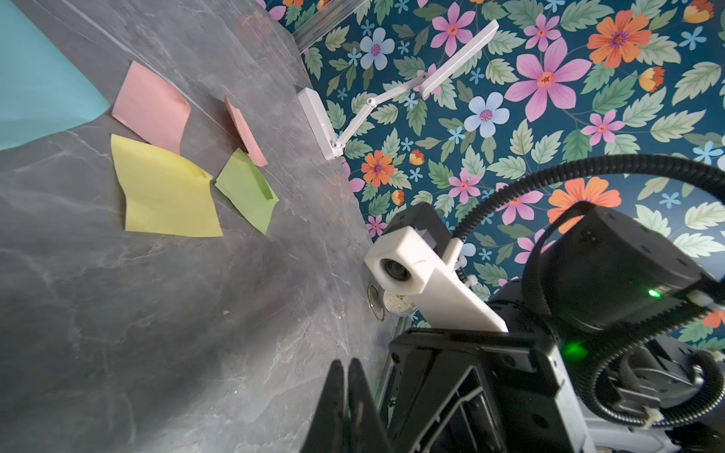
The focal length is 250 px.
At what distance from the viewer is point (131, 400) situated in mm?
150

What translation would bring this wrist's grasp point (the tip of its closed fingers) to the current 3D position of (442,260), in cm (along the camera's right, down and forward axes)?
(5.0, -3.4, 4.4)

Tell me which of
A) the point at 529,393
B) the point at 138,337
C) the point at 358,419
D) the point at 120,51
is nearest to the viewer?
the point at 358,419

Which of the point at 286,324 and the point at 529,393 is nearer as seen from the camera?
the point at 529,393

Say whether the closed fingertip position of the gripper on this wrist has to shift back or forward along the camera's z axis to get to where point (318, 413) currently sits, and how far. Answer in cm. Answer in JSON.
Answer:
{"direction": "back", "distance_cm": 2.6}

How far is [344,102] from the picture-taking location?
2.198 feet

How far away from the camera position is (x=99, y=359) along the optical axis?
144 millimetres

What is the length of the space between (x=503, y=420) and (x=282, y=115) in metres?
0.459

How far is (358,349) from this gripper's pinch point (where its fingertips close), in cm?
33.3

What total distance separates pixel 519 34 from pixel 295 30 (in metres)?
0.503

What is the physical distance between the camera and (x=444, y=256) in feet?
0.460

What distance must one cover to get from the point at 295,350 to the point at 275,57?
0.498 metres

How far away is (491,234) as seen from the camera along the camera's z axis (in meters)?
0.609

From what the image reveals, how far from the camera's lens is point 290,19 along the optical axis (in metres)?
0.599

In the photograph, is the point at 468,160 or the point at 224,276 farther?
the point at 468,160

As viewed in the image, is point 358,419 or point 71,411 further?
point 71,411

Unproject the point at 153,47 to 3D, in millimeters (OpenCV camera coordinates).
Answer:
(-194, -167, 249)

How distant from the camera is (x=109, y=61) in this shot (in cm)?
20.6

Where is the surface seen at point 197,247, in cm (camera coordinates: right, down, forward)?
(-13.3, 1.6, 22.0)

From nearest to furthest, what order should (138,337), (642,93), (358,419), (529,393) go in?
(358,419) → (529,393) → (138,337) → (642,93)

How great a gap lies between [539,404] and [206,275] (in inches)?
9.39

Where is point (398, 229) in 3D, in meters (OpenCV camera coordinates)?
(0.027, 0.001, 0.143)

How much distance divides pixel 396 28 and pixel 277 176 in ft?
1.613

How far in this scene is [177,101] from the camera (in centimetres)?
24.6

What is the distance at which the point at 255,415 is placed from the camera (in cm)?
21.5

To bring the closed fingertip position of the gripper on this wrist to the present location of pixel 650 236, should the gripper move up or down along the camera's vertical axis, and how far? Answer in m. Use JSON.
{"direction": "up", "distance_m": 0.046}

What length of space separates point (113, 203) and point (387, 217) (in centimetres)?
57.6
